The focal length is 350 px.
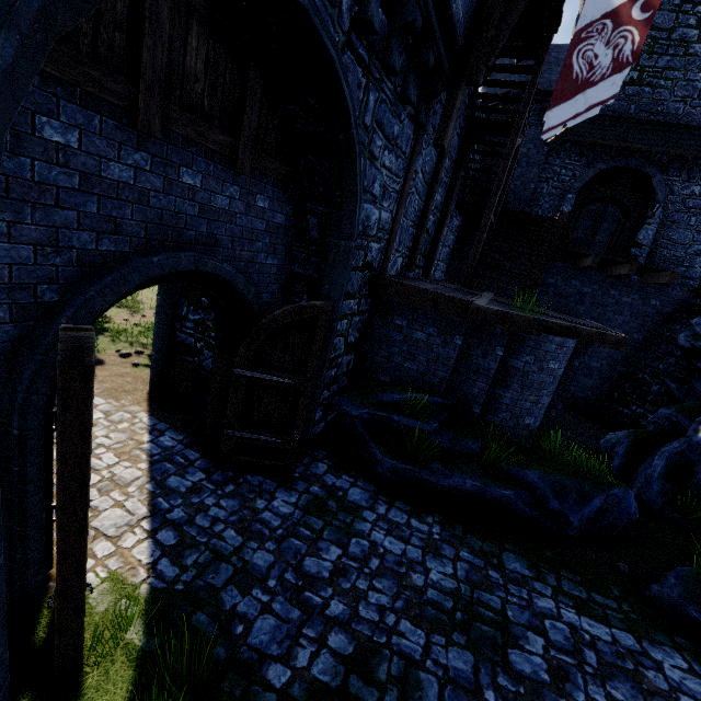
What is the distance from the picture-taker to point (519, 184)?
1563 cm

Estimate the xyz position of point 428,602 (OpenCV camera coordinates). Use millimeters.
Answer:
(1057, 3407, 4730)

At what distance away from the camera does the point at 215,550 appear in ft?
16.5

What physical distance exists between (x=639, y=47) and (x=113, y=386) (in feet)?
40.4

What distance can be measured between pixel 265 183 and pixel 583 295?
15.3 m

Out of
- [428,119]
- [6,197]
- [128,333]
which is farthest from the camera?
[128,333]

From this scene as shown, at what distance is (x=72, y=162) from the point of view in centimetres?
306

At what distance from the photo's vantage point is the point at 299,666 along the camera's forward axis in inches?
150

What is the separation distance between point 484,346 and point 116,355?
9.91 meters

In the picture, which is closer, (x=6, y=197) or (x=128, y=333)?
(x=6, y=197)

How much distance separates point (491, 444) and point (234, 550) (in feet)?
17.6

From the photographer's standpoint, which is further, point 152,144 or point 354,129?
point 354,129

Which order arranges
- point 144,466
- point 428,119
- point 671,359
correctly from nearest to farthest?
point 144,466, point 428,119, point 671,359

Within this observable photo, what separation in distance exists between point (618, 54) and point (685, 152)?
34.7 feet

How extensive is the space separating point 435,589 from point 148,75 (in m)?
6.88

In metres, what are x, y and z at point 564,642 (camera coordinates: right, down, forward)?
(2.70, 3.68, 4.41)

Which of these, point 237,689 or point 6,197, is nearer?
point 6,197

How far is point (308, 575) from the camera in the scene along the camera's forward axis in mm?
4984

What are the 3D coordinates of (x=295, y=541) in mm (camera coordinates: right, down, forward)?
(-865, 2989, 5480)

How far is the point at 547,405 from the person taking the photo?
29.7 ft

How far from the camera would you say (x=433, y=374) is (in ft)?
27.6

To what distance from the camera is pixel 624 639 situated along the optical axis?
14.9 ft

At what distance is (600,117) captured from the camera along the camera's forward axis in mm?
14148
